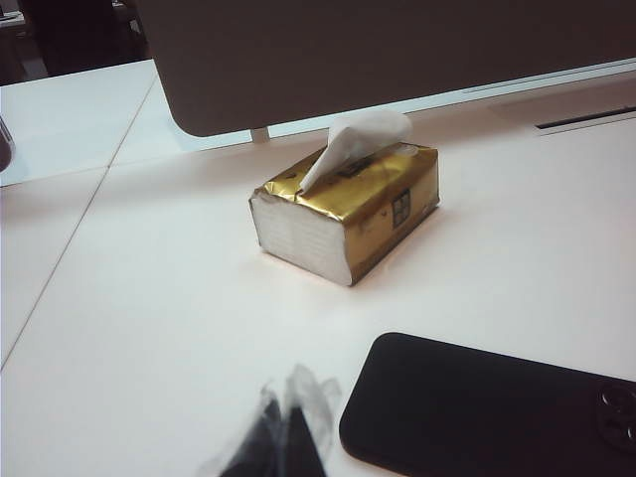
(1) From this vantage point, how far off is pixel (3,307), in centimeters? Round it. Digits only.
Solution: 37
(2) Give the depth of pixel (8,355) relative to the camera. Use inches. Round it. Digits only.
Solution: 13
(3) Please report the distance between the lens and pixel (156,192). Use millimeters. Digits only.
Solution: 514
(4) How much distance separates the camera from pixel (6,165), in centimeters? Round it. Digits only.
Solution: 56
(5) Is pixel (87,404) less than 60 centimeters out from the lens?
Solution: Yes.
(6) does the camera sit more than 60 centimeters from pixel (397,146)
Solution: No.
